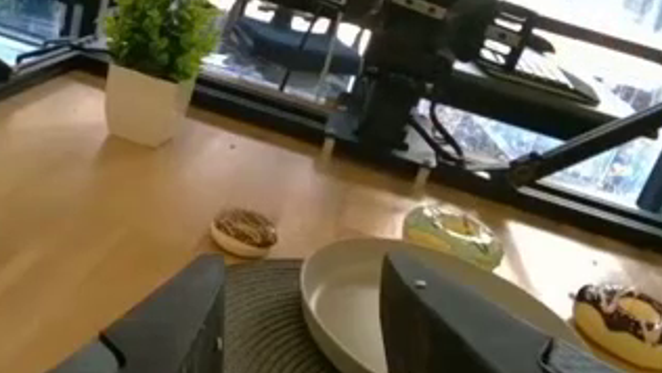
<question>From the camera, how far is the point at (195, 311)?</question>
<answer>3.2 inches</answer>
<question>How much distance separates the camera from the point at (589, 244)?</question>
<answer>30.2 inches</answer>
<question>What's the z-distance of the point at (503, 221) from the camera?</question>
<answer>29.4 inches</answer>
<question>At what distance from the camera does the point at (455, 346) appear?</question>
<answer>3.2 inches</answer>
